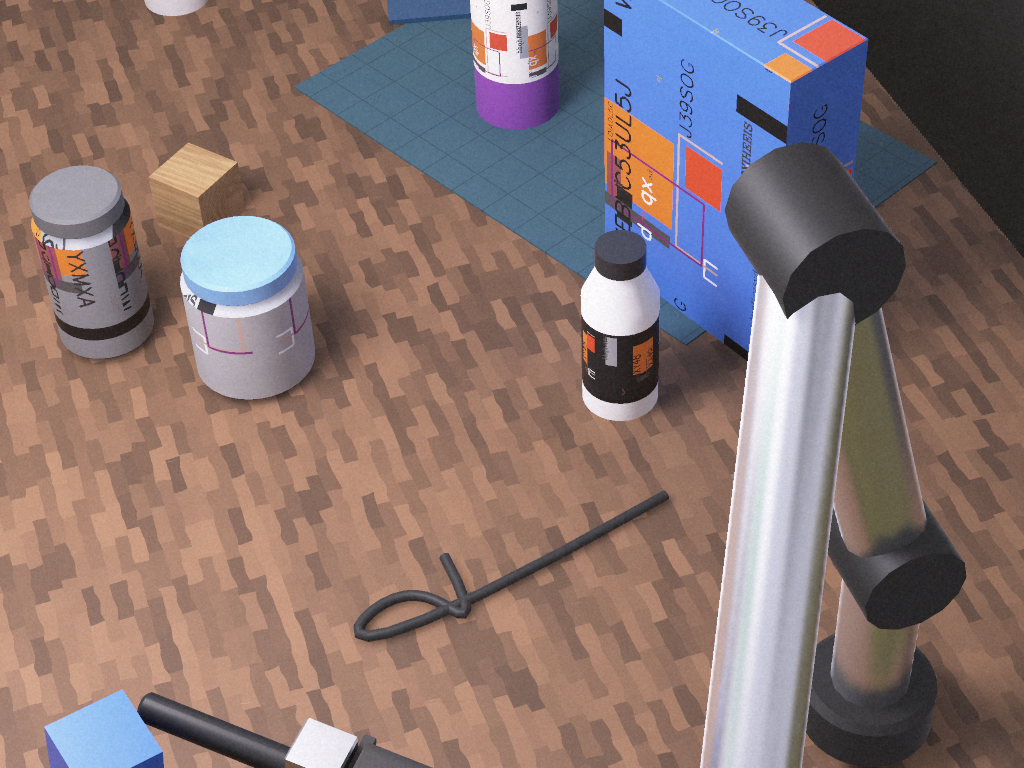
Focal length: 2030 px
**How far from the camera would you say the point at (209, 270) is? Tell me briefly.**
Roughly 121 centimeters.

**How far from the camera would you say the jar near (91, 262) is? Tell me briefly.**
Roughly 123 centimeters.

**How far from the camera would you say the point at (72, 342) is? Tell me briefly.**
Roughly 128 centimeters.

